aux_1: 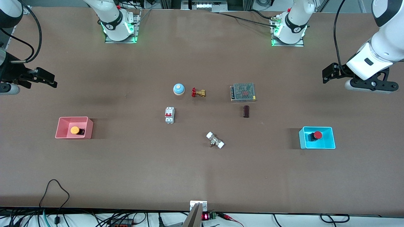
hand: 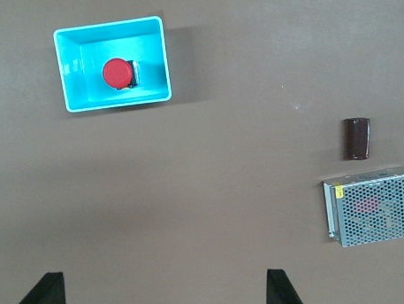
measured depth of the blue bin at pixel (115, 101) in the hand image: 0.50 m
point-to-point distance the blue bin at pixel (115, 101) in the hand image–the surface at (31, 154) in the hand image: 0.17 m
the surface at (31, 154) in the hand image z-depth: 0.53 m
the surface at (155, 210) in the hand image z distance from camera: 0.55 m
